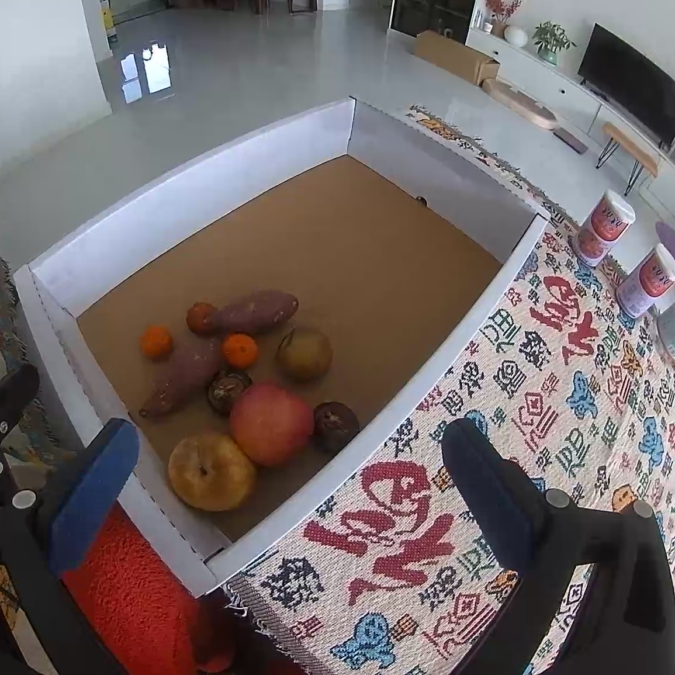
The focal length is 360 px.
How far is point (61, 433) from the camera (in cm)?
61.6
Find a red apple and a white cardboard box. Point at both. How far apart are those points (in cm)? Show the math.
Red apple: pixel (270, 422), depth ~ 24.9 cm
White cardboard box: pixel (66, 280), depth ~ 31.4 cm
Difference across the image ~ 24.0 cm
Depth difference = 31.4 - 24.9 = 6.5 cm
Straight-line distance = sqrt(difference across the image**2 + depth difference**2) = sqrt(24.0**2 + 6.5**2) = 24.9 cm
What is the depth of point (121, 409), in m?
0.30
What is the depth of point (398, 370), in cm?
33.8
